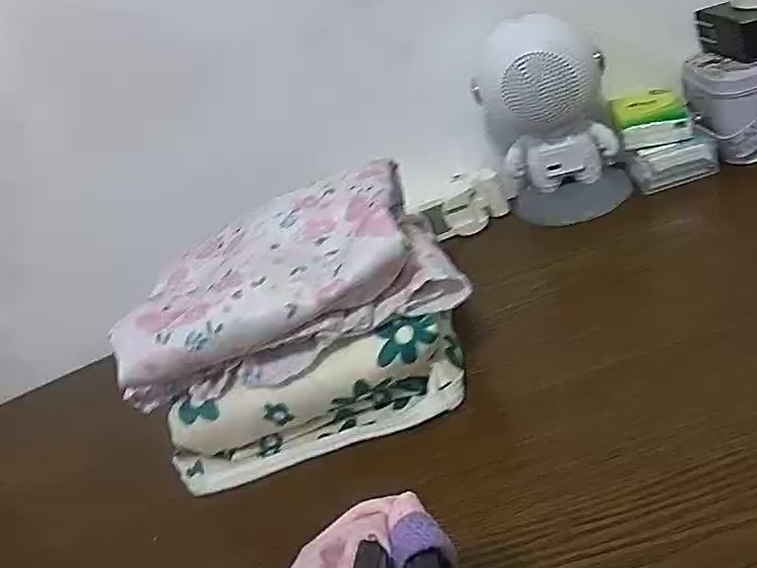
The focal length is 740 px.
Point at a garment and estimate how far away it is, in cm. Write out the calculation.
Position in the image: (328, 261)
Opposite edges: (117, 362), (422, 228)
Size in pixels = sqrt((422 - 117)^2 + (362 - 228)^2) = 333 px
Actual size ≈ 16.6 cm
Distance from the camera = focal length * actual size / size in pixels = 740 * 16.6 / 333 = 36.9 cm
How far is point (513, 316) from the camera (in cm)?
41.0
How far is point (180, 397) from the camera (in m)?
0.375
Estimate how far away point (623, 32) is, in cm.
46.8
